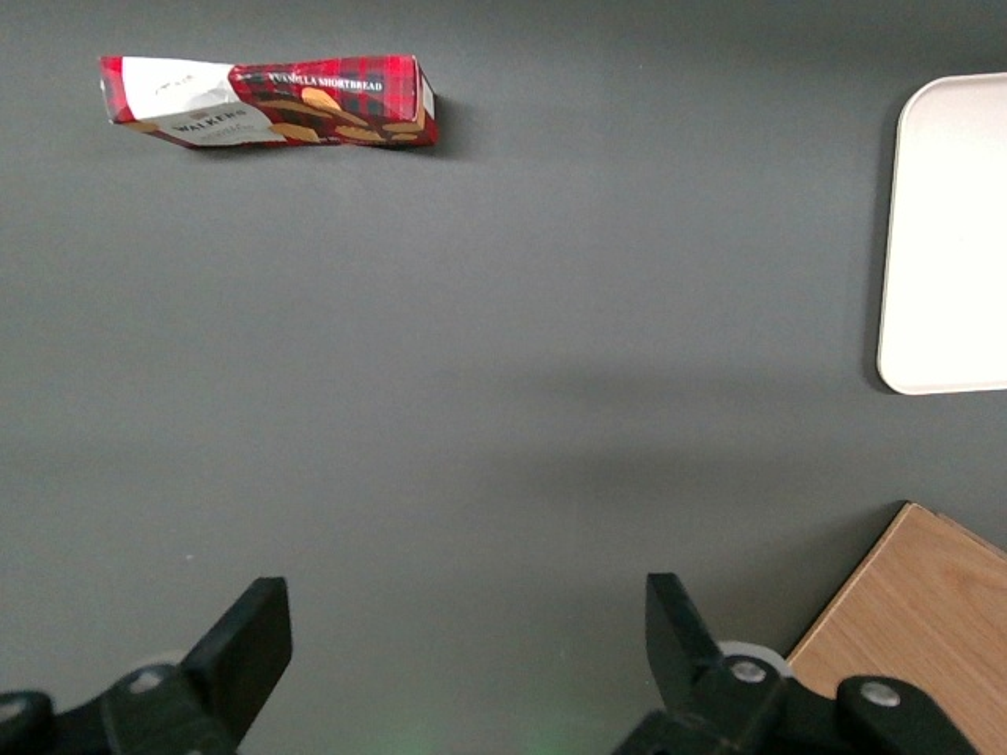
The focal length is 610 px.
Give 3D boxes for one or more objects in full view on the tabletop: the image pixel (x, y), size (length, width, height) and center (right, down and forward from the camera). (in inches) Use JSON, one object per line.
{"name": "red cookie package", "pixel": [373, 101], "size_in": [8.5, 2.0, 4.3], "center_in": [-6.3, -7.9, 18.0]}

